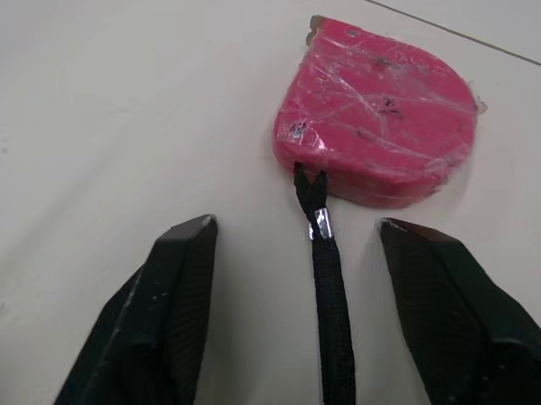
the pink tape measure @ (375,118) range from camera - 11 cm
d(the pink tape measure @ (375,118), the point at (309,109)) - 2 cm
lens-to-point at (294,206) distance - 11 cm
depth at the point at (35,233) - 10 cm
range to the point at (309,109) - 11 cm
lens-to-point at (257,269) distance - 10 cm
sensor-to-point at (28,393) distance - 8 cm
